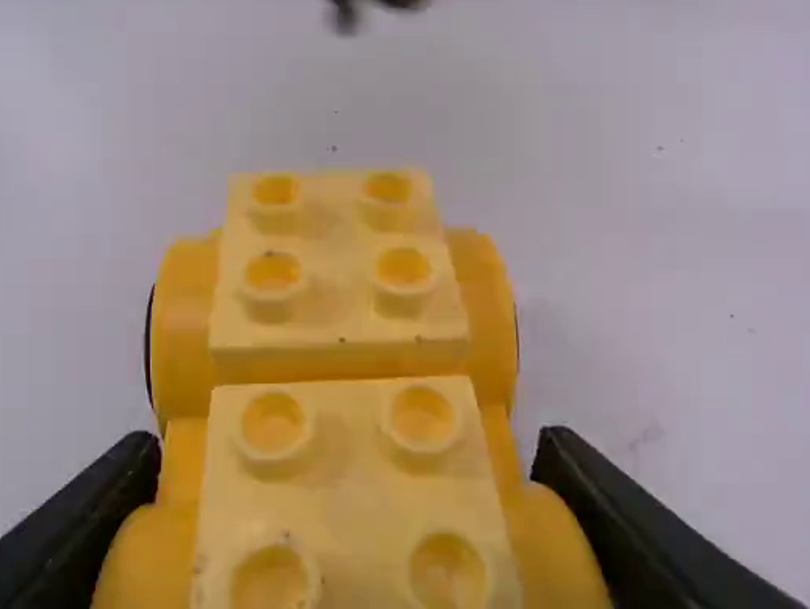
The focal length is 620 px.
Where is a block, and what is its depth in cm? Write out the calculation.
Pixel: (349, 498)
Opposite edges: (202, 492), (496, 492)
Span in the image = 496 - 202 = 294 px
True span ≈ 3.1 cm
Depth = focal length * true span / span in the image = 620 * 3.1 / 294 = 6.5 cm
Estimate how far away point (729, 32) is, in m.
0.237
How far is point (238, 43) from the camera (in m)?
0.214
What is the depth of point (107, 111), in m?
0.183
